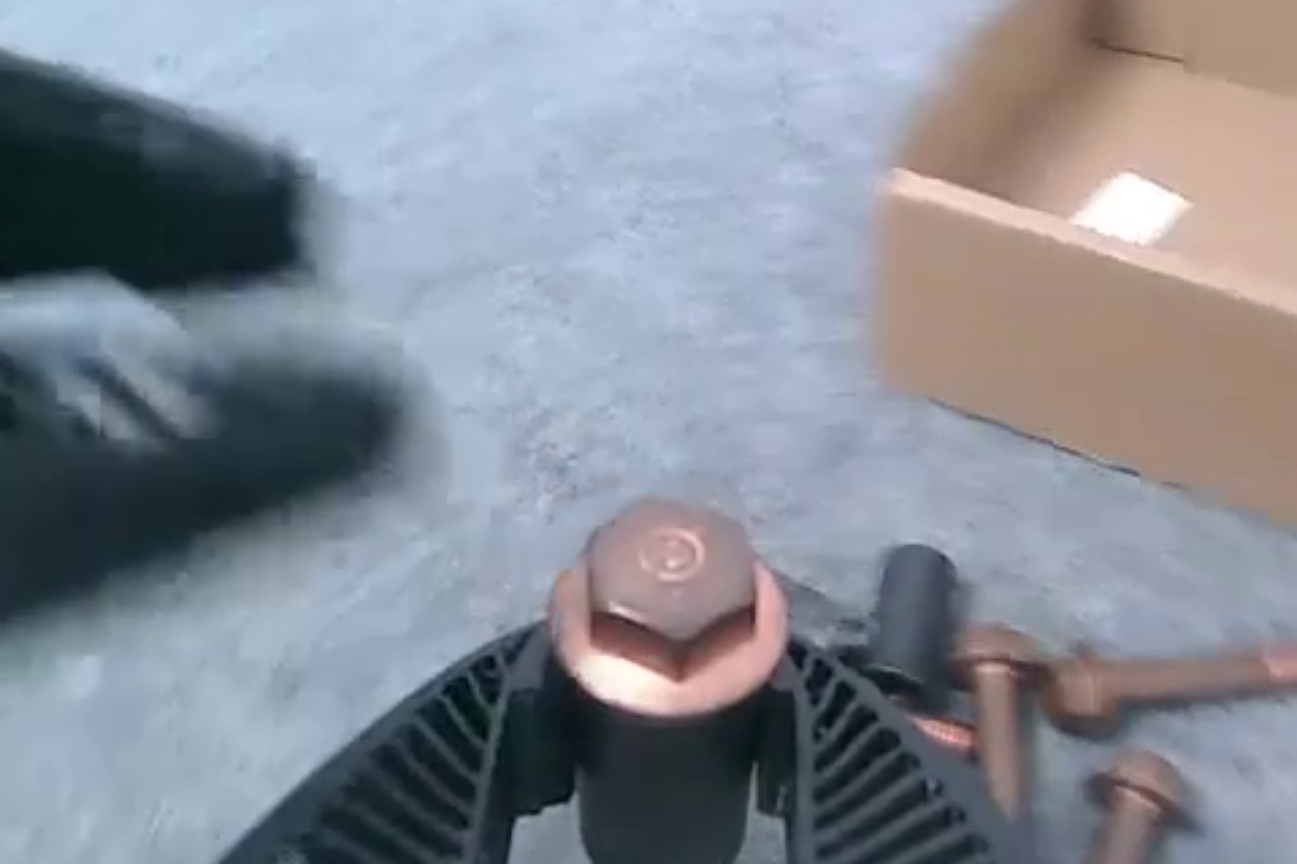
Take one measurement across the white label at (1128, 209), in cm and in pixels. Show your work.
Actual span ≈ 2.5 cm
Edge pixels: (1095, 193), (1167, 229)
Span in the image = √((1167 − 1095)² + (229 − 193)²) = 80 px
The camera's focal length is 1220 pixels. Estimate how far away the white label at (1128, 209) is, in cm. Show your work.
Distance from the camera = focal length × actual span / span in the image = 1220 × 2.5 / 80 = 38.1 cm
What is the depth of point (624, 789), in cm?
11.7
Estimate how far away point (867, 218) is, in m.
0.378
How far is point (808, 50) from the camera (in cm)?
43.4
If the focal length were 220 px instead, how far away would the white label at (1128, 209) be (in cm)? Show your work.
Distance from the camera = focal length × actual span / span in the image = 220 × 2.5 / 80 = 6.9 cm
